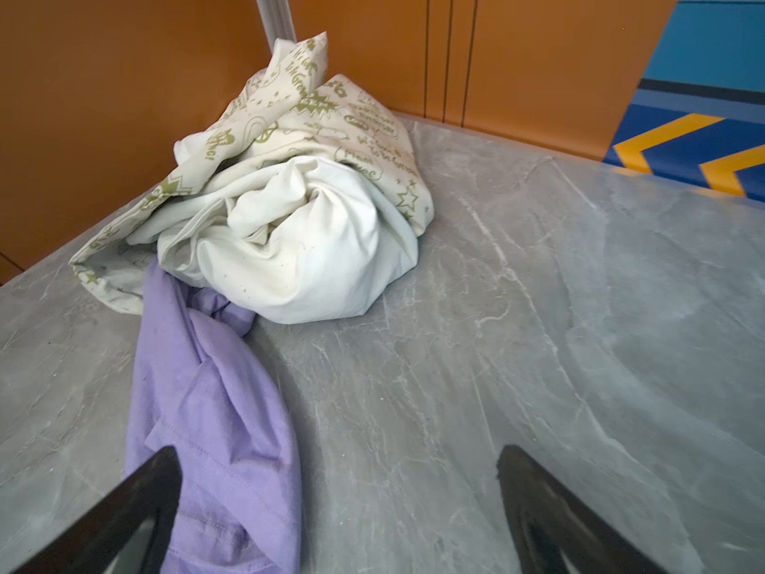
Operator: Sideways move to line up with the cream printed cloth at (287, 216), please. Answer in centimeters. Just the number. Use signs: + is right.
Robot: -4.6
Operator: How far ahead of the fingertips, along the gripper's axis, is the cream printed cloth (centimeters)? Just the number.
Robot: 23.5
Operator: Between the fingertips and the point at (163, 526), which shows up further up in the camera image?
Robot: the fingertips
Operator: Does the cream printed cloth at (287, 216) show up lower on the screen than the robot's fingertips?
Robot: no
